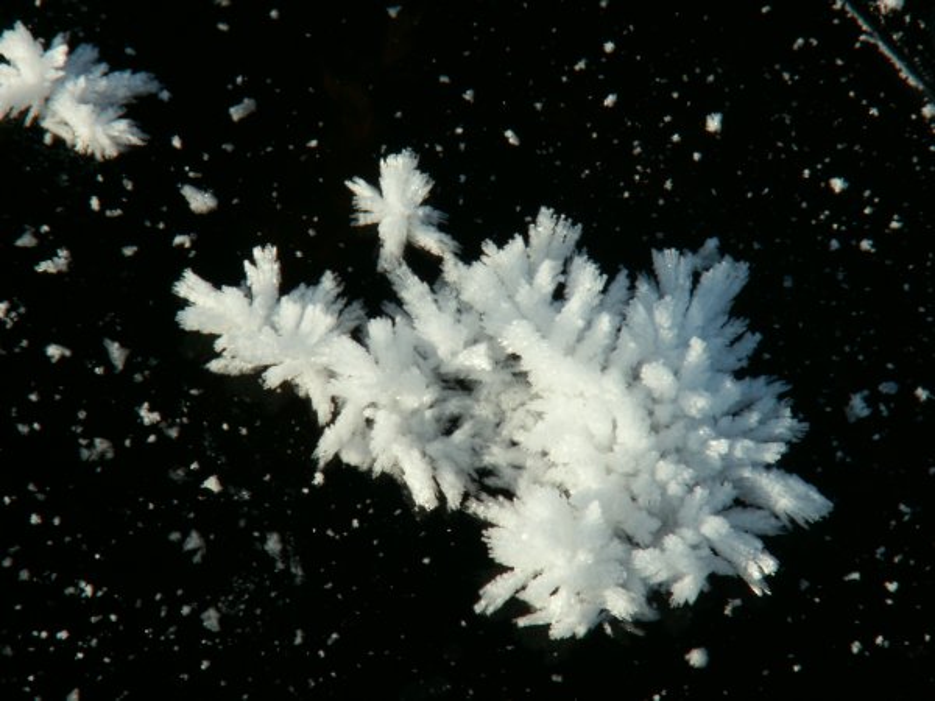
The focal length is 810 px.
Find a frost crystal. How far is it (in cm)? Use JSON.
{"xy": [536, 404], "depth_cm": 7.3}
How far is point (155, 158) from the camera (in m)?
0.08
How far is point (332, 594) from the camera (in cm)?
8.1
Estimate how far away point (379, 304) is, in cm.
8.1
